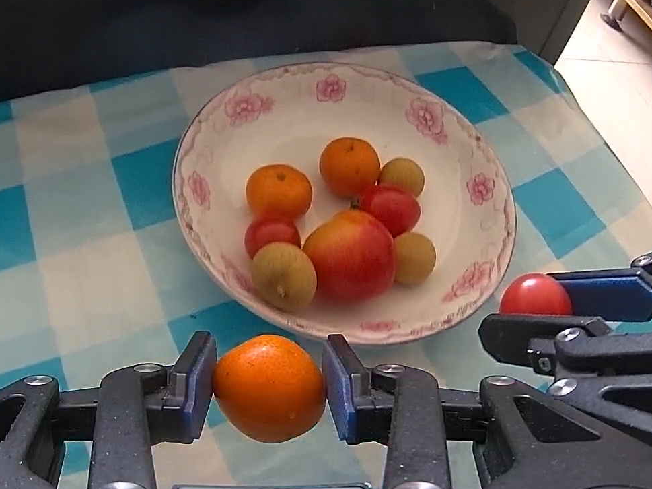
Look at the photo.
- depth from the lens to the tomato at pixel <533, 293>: 16 cm
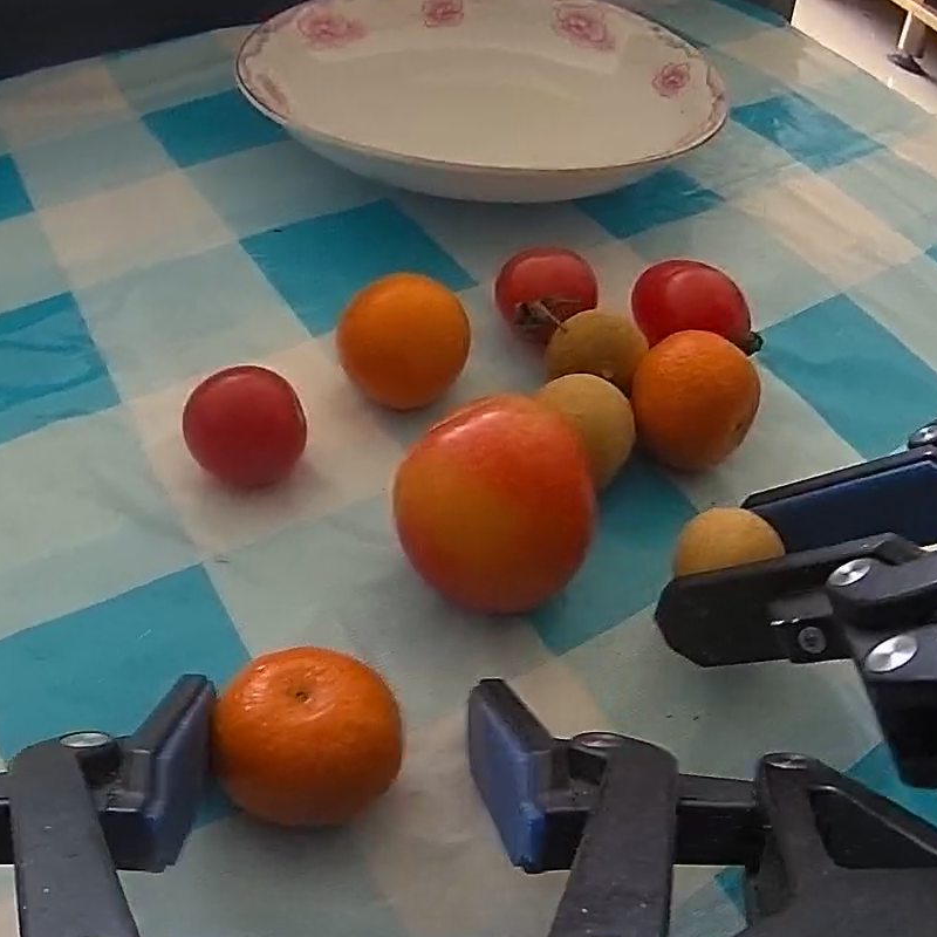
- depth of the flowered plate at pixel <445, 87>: 33 cm
